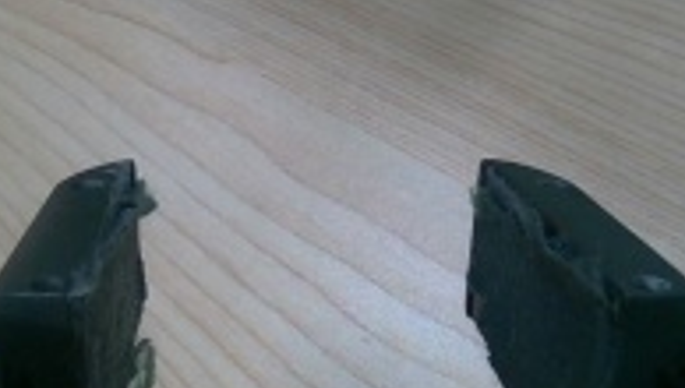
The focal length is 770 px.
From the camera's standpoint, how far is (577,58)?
189mm

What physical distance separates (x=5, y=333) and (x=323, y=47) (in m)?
0.150

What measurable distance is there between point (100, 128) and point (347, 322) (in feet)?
0.297

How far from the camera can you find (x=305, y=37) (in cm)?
20.8

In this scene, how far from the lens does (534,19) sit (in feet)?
0.643

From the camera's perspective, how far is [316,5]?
0.212 m

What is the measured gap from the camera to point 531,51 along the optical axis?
0.630 feet

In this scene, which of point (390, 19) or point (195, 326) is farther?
point (390, 19)

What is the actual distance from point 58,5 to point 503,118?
142 millimetres

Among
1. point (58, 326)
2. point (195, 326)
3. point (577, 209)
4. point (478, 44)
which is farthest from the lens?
point (478, 44)

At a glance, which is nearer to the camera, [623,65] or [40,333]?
[40,333]

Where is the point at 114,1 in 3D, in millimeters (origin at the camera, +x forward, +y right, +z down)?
(229, -70, -59)

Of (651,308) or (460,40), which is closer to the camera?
(651,308)

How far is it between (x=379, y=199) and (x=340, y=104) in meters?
0.029

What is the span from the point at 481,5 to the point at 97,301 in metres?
0.154

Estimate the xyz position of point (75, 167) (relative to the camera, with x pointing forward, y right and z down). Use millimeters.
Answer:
(203, -73, -7)

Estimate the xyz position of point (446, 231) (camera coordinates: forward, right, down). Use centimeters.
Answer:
(17.5, 2.2, 0.8)

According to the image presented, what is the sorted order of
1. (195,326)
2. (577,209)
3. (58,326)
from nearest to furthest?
(58,326)
(577,209)
(195,326)

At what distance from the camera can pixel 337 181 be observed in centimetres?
18.6

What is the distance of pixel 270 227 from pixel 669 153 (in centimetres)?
8.9

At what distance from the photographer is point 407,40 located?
201mm

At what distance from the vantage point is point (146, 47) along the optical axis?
0.217m

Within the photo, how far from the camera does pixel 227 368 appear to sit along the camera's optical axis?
0.170m
